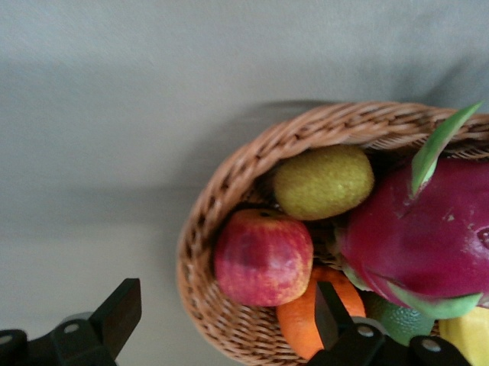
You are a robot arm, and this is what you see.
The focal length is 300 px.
Q1. If you slide a card upward over the picture from the bottom, which of the red apple @ [263, 249] or the yellow-green fruit @ [319, 183] disappears sooner?
(A) the red apple
(B) the yellow-green fruit
A1. (A) the red apple

Q2. After a horizontal flip of this frame, like a selfie preview, where would the yellow-green fruit @ [319, 183] appear: right or left?
(A) right
(B) left
A2. (B) left

Q3. Which half of the picture would contain the part of the brown wicker basket @ [390, 129], right or left, after a flip that keeps the left and right edges where they are?
(A) right
(B) left
A3. (A) right

Q4. With y pointing up, when moving the mouse from the red apple @ [263, 249] to the yellow-green fruit @ [319, 183], is the vertical offset negative or positive?
(A) positive
(B) negative
A4. (A) positive

